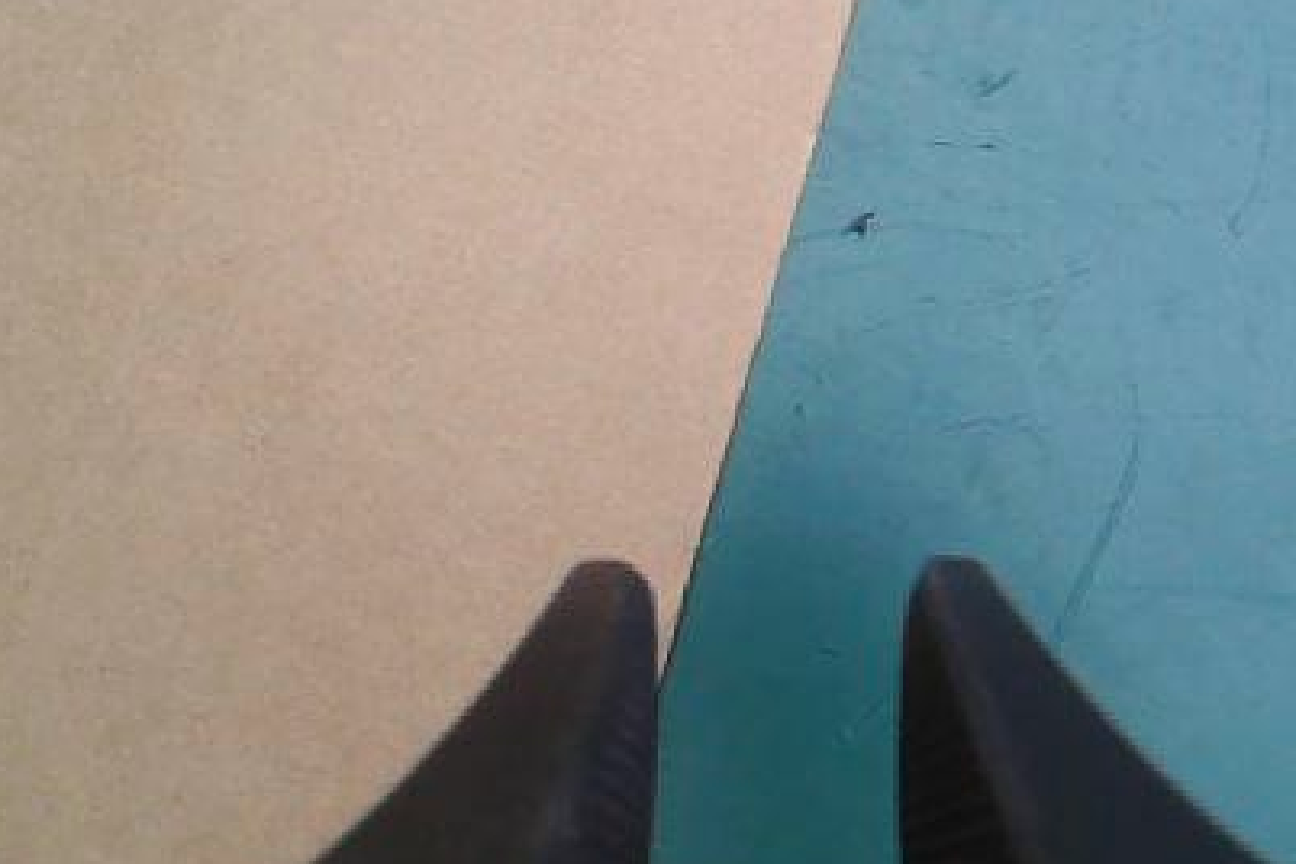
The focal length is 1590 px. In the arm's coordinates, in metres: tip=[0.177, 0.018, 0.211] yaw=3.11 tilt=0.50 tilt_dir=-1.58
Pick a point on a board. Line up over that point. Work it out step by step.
Board: pixel (207, 140)
Spot straight below the gripper: (764, 572)
Gap right in the picture ≈ -0.095 m
Gap up in the picture ≈ 0.070 m
Picture right, in the arm's axes = (cos(yaw), sin(yaw)) = (cos(3.11), sin(3.11)) = (-1.000, 0.032)
Picture up, in the arm's axes = (-sin(yaw), cos(yaw)) = (-0.032, -1.000)
Move = gap right * picture right + gap up * picture up = -0.095 * (-1.000, 0.032) + 0.070 * (-0.032, -1.000) = (0.093, -0.073) m
Target = tip + move = (0.177, 0.018) + (0.093, -0.073) = (0.270, -0.055) m
Distance to move = sqrt(0.093^2 + (-0.073)^2) = 0.118 m
Lined up to begin with (within 0.02 m)? 0.118 >= 0.02, so no
